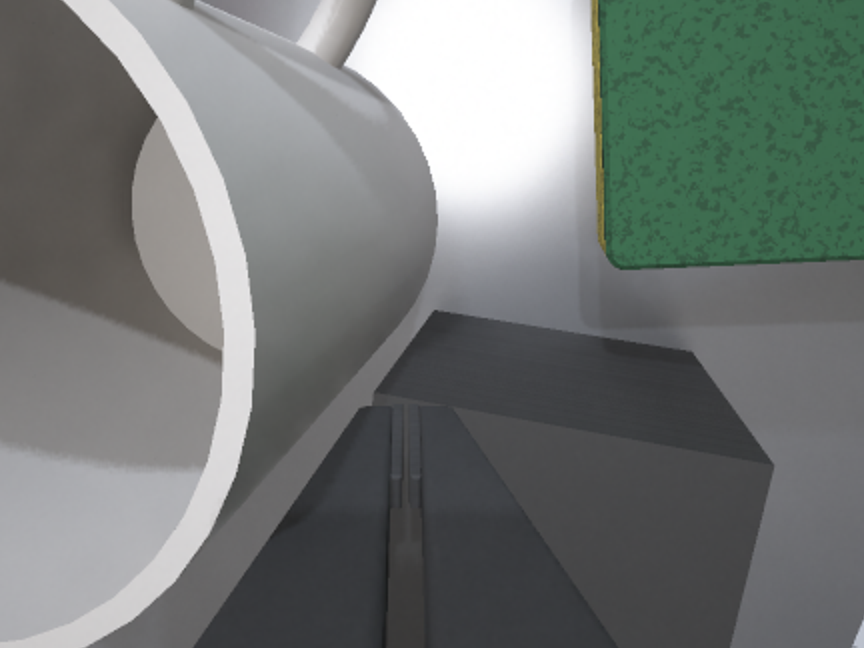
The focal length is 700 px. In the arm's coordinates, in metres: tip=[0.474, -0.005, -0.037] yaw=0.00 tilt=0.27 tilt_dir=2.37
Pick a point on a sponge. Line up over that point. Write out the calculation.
Sponge: at (831, 49)
Spot straight below the gripper: (413, 404)
Offset right in the picture ≈ 0.067 m
Offset up in the picture ≈ 0.058 m
Picture right, in the arm's axes = (cos(yaw), sin(yaw)) = (cos(0.00), sin(0.00)) = (1.000, 0.000)
Picture up, in the arm's axes = (-sin(yaw), cos(yaw)) = (0.000, 1.000)
Move = offset right * picture right + offset up * picture up = 0.067 * (1.000, 0.000) + 0.058 * (0.000, 1.000) = (0.067, 0.058) m
Target = tip + move = (0.474, -0.005) + (0.067, 0.058) = (0.541, 0.053) m
Distance to move = sqrt(0.067^2 + 0.058^2) = 0.089 m
Already lined up (within 0.02 m)? 0.089 >= 0.02, so no
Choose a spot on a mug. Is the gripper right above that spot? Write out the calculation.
Mug: at (67, 241)
Spot straight below the gripper: (413, 404)
Offset right in the picture ≈ -0.084 m
Offset up in the picture ≈ 0.020 m
Picture right, in the arm's axes = (cos(yaw), sin(yaw)) = (cos(0.00), sin(0.00)) = (1.000, 0.000)
Picture up, in the arm's axes = (-sin(yaw), cos(yaw)) = (0.000, 1.000)
Move = offset right * picture right + offset up * picture up = -0.084 * (1.000, 0.000) + 0.020 * (0.000, 1.000) = (-0.084, 0.020) m
Target = tip + move = (0.474, -0.005) + (-0.084, 0.020) = (0.390, 0.015) m
Distance to move = sqrt((-0.084)^2 + 0.020^2) = 0.086 m
Lined up (within 0.02 m)? 0.086 >= 0.02, so no
